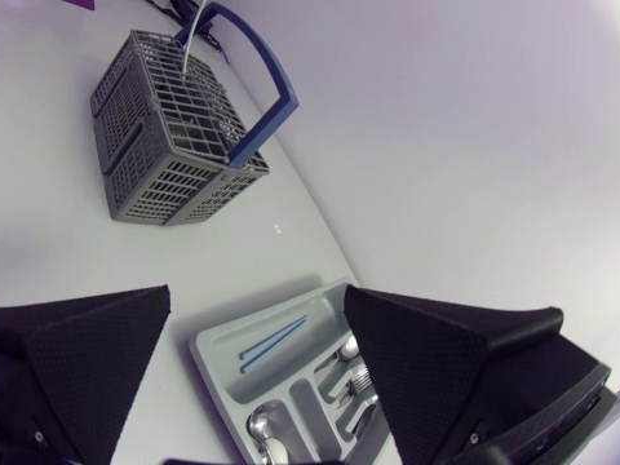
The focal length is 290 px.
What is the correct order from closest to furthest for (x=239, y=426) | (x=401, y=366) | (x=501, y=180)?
(x=401, y=366)
(x=239, y=426)
(x=501, y=180)

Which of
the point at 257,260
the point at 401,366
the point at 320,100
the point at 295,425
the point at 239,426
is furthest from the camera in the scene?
the point at 320,100

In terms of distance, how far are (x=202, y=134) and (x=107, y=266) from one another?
0.507 feet

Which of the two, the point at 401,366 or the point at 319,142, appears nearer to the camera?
the point at 401,366

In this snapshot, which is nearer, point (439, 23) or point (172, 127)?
point (172, 127)

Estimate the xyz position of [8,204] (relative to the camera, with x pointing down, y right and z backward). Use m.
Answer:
(-0.020, -0.256, -0.151)

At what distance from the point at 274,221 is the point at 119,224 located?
0.322 m

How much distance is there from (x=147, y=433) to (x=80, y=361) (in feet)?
0.678

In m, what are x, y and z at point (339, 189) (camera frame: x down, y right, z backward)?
(-0.114, 0.079, -0.779)

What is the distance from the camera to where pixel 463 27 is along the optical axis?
584 millimetres

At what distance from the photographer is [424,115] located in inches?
26.38

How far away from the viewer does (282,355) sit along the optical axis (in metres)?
0.365

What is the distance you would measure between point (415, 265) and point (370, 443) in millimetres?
447

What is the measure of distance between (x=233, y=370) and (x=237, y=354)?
0.021 metres

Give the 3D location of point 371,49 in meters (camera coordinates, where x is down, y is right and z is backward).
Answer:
(-0.507, 0.194, -0.704)

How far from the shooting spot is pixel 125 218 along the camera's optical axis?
0.261 meters

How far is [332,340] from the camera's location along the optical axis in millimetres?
424

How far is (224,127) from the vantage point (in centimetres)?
29.0

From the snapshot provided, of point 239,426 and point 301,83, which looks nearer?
point 239,426

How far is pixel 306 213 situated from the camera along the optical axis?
2.330 feet

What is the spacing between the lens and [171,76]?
0.847 ft

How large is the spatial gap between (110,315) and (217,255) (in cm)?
32.2

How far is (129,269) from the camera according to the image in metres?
0.246
